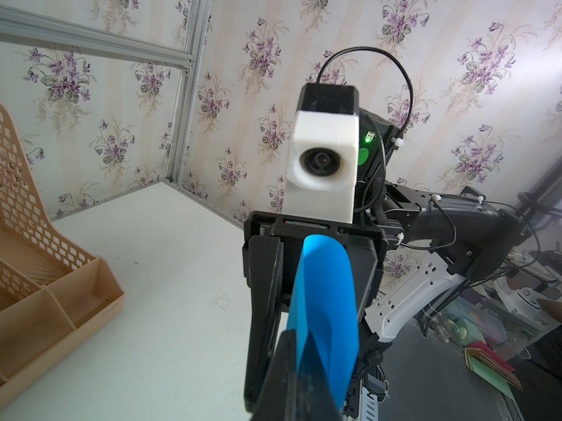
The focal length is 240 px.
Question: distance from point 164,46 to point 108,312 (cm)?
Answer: approx. 64 centimeters

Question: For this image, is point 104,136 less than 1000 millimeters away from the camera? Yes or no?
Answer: yes

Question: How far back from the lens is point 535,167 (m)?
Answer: approx. 0.55 meters

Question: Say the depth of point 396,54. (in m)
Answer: approx. 0.59 meters

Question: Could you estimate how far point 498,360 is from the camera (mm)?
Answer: approx. 689 millimeters

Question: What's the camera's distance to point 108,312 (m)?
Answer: approx. 0.45 meters

